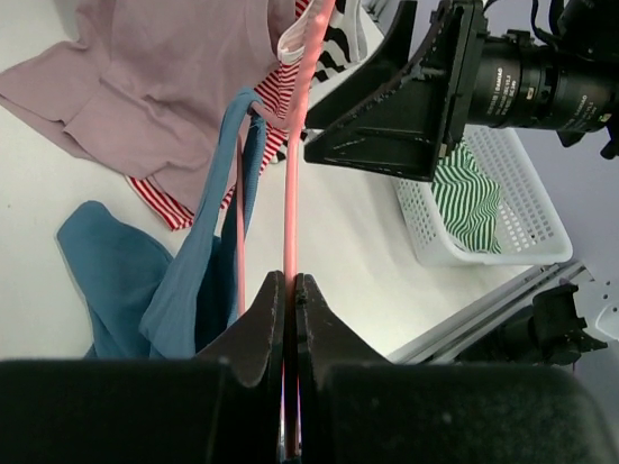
> camera to the spot at column 290, row 51 longer than camera to the spot at column 436, row 96?
yes
> From the camera's point of view, which is nearer: the spot at column 32, row 257 or the spot at column 616, row 337? Answer in a sentence.
That's the spot at column 32, row 257.
> How far away does the spot at column 279, row 245 sit from the point where this was shot (centimetres)? Answer in a sentence.
It's 59.9 centimeters away.
> What's the camera's distance to the spot at column 609, row 354 (centimetres)? Tell me briefly.
Estimated at 76.8 centimeters.
